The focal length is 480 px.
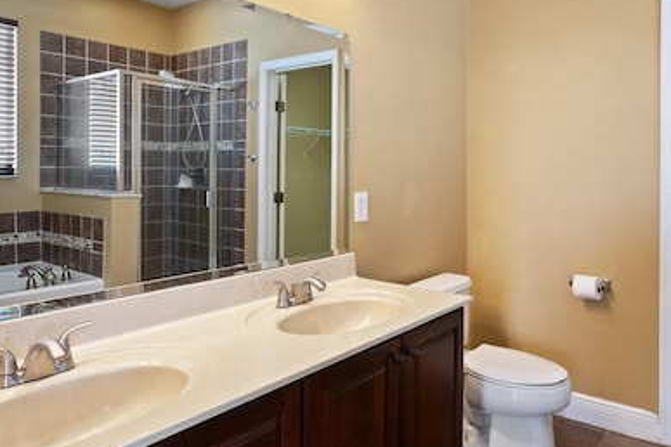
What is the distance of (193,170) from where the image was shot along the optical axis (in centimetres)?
160

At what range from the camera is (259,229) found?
1768 mm

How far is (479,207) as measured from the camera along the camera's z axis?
8.84 feet

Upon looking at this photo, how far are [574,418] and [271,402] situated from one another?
1984mm

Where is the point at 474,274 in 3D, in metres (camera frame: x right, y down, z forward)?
(0.83, 0.30, 2.76)

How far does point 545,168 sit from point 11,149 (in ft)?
7.26

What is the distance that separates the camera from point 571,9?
221cm

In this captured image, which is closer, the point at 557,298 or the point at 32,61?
the point at 32,61

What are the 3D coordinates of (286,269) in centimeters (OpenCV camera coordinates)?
(-16, 16, 180)

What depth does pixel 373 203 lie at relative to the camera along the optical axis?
2169 millimetres

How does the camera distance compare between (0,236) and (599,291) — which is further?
(599,291)

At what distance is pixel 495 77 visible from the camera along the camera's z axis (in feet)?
8.32

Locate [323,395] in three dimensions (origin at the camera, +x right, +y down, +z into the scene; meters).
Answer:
(-0.02, 0.42, 1.23)

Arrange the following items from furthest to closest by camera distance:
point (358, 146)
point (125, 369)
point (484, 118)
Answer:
point (484, 118) → point (358, 146) → point (125, 369)

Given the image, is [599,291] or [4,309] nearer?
[4,309]

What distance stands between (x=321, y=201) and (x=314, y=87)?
0.46 metres

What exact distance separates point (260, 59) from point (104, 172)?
2.11 ft

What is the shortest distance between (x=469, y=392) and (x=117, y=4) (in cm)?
193

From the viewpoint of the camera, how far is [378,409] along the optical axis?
1396 millimetres

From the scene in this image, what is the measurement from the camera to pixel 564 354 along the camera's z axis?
2435 millimetres

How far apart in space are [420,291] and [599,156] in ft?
4.01

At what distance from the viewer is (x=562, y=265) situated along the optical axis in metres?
2.39

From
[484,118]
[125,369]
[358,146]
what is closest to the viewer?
[125,369]
